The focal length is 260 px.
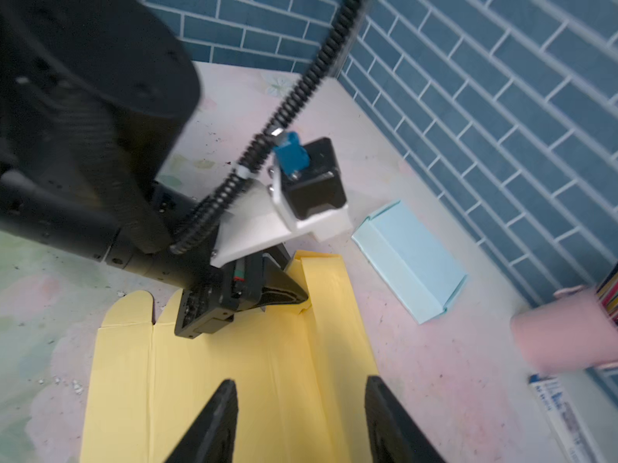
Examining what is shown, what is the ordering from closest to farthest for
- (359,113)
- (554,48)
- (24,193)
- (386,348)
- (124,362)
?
(24,193) → (124,362) → (386,348) → (554,48) → (359,113)

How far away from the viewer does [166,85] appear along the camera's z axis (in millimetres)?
91

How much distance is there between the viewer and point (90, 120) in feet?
0.253

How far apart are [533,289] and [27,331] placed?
0.739 metres

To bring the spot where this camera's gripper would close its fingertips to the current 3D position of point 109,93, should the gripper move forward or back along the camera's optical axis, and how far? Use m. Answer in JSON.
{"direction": "back", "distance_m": 0.018}

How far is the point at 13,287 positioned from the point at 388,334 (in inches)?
14.62

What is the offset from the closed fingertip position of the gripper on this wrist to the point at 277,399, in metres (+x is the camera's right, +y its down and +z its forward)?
(-0.024, 0.090, 0.141)

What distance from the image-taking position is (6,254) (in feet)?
0.682

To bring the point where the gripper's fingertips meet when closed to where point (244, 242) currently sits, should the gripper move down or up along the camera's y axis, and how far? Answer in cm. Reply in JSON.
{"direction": "up", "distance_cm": 4.8}

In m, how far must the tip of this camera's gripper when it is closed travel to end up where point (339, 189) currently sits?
0.092

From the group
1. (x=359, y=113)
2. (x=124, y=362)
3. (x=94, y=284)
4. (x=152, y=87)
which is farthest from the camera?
(x=359, y=113)

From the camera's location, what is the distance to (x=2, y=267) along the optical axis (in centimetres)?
20.2

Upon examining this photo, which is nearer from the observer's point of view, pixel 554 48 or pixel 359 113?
pixel 554 48

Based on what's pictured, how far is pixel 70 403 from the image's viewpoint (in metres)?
0.176

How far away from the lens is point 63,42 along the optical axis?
0.070 meters

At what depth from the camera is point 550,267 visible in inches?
19.78

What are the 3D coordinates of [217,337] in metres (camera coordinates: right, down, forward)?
(-0.087, 0.094, 0.241)

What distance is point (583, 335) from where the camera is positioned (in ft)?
1.211

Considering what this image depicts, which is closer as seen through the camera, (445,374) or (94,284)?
(94,284)

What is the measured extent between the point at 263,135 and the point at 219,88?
1.403ft

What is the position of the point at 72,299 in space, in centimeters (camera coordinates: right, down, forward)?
(-20.0, 5.4, 21.0)

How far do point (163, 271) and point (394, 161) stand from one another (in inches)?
21.82

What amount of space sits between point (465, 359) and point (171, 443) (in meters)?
0.364

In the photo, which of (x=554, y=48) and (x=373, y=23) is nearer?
(x=554, y=48)

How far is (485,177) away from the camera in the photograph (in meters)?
0.554

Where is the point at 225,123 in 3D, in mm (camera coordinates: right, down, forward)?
(-136, -163, 425)
